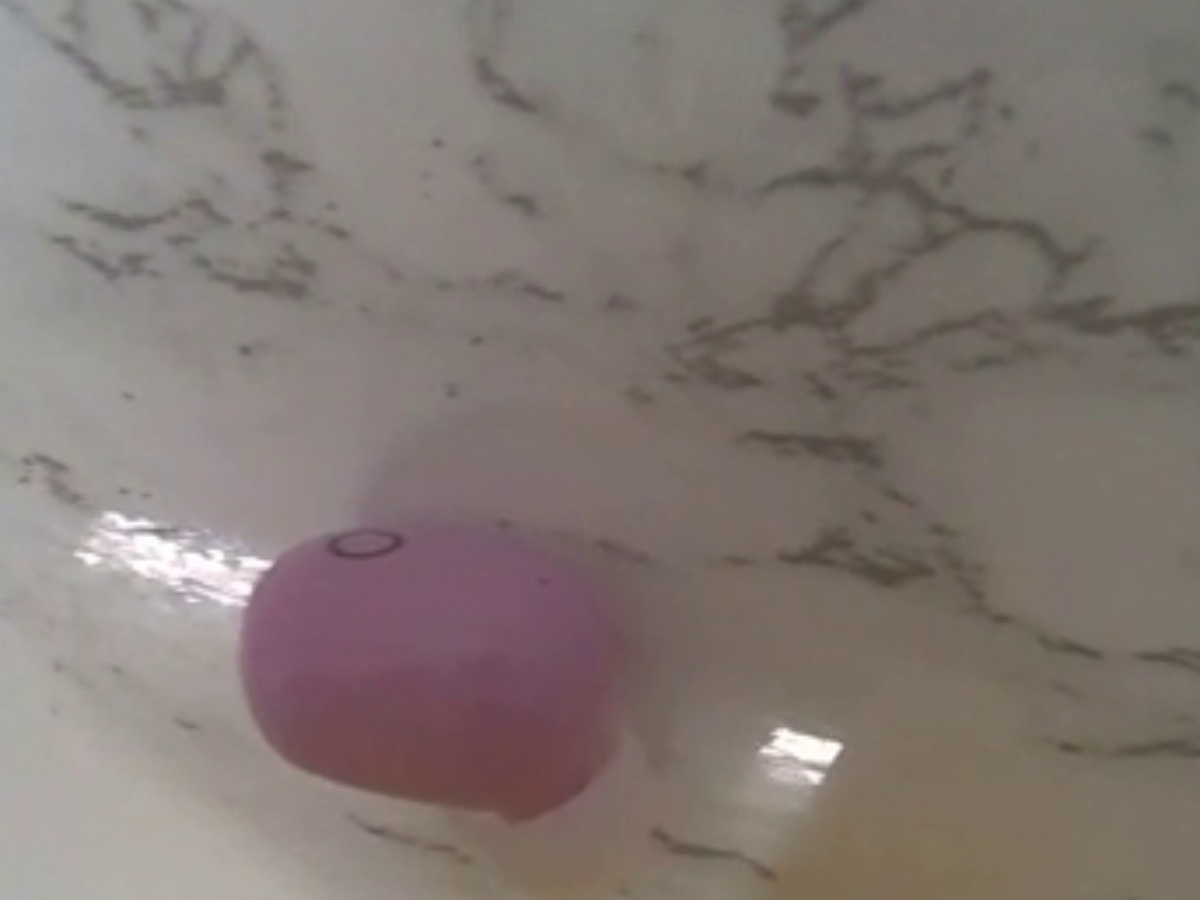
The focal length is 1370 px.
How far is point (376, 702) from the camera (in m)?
0.073
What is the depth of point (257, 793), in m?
0.100
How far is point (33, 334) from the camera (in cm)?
8.8
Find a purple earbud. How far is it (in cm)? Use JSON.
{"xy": [435, 667], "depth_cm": 7.2}
